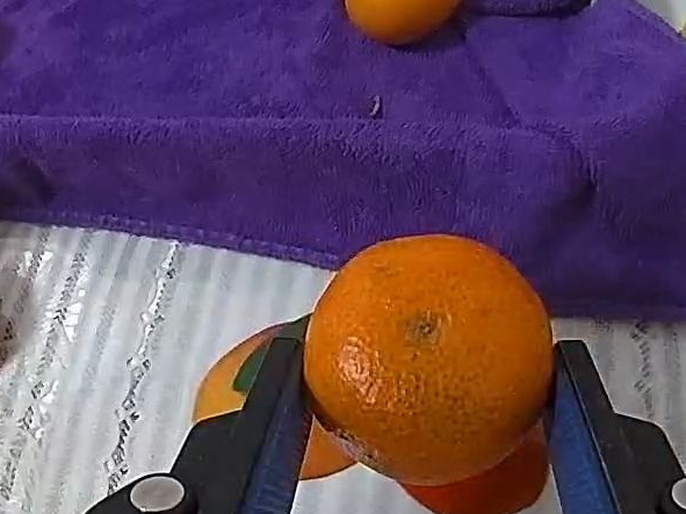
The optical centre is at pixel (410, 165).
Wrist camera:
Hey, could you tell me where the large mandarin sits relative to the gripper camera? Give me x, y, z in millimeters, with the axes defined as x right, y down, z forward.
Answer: 0, 26, 101
